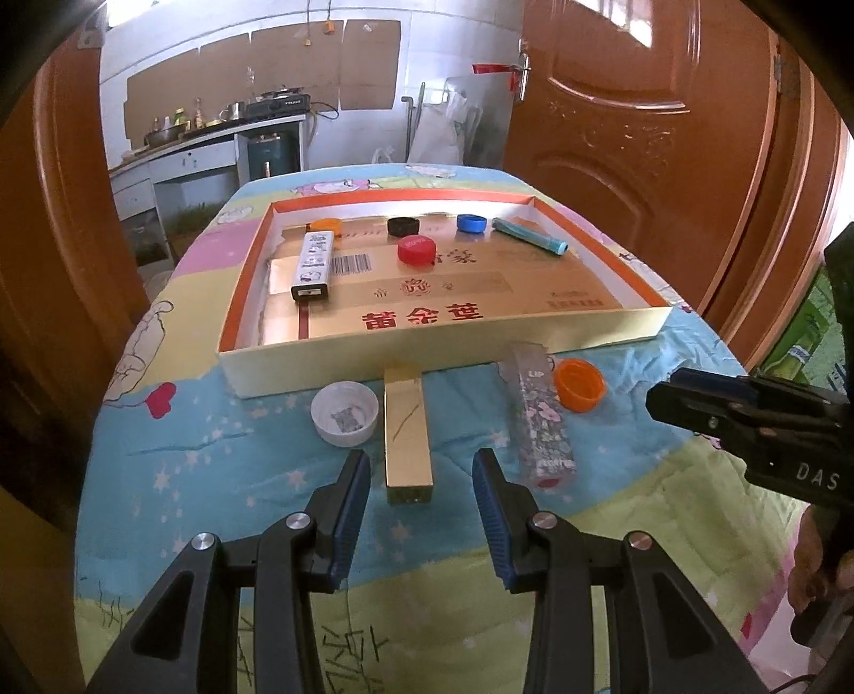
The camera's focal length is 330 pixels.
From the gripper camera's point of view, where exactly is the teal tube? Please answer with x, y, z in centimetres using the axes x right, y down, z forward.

(10.1, -13.1, 28.5)

